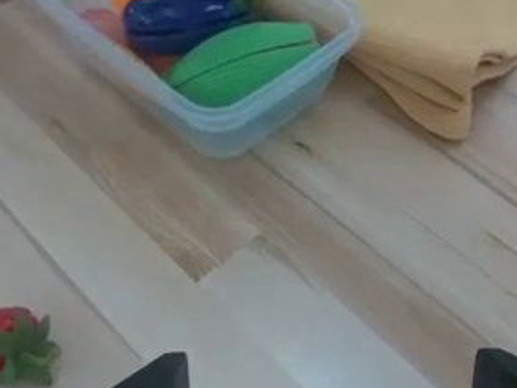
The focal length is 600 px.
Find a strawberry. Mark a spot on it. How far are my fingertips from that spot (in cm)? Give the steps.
Where the fingertips would meet: at (334, 373), depth ≈ 10.9 cm
Strawberry: at (13, 352), depth ≈ 25.0 cm
Ahead = object depth − fingertip depth = 25.0 − 10.9 = 14.1 cm
Right of the fingertips ≈ -12.1 cm
Down from the fingertips ≈ 1.5 cm
Straight-line distance = √(ahead² + right² + down²) = √(14.1² + (-12.1)² + 1.5²) = 18.6 cm
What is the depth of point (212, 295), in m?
0.293
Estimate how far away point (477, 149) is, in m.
0.347
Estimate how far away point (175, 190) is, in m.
0.327
